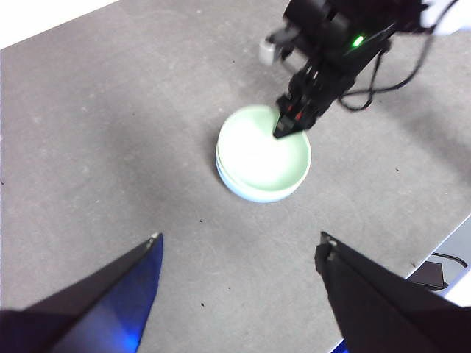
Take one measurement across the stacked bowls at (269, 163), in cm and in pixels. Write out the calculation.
True span ≈ 14.3 cm
Opposite edges: (222, 125), (298, 186)
Span in the image = √((298 − 222)² + (186 − 125)²) = 97 px
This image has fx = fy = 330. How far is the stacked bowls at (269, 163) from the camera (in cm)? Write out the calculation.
Depth = focal length × true span / span in the image = 330 × 14.3 / 97 = 48.6 cm
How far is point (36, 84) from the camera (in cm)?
63.2
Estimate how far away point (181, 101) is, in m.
0.634
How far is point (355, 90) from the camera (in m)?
0.670
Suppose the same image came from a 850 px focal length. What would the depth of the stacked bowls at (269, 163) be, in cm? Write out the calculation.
Depth = focal length × true span / span in the image = 850 × 14.3 / 97 = 125.3 cm
